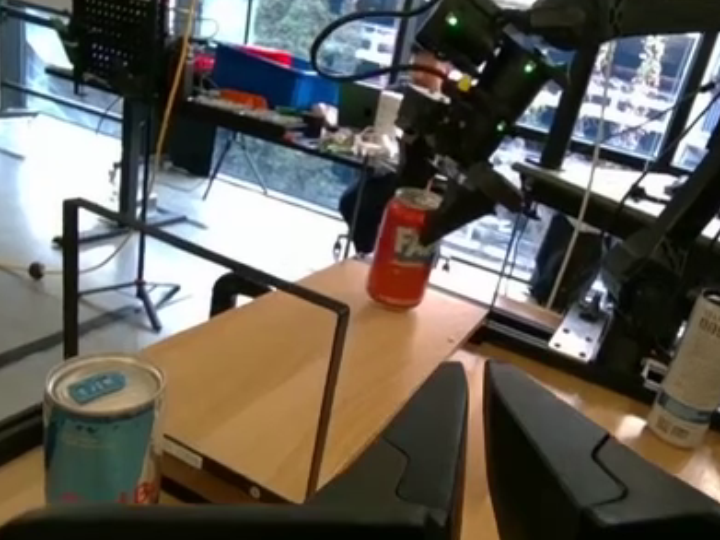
Point [538, 183] — depth in centimeters? Answer: 114.5 centimeters.
Assess if point [221, 146] is at a larger distance from the camera than point [695, 338]. Answer yes or no. Answer: Yes.
Estimate the camera's range to point [549, 82]. Measure in centimeters. Answer: 56.4 centimeters.
Report the depth difference of point [459, 111] with respect to point [153, 459]. Measure in centimeters. Answer: 25.8 centimeters.
what depth is point [665, 251] at
Measure in centimeters. Answer: 62.3 centimeters.
How far does point [153, 459] sit from point [221, 146] in centimeters? Answer: 377.4 centimeters.
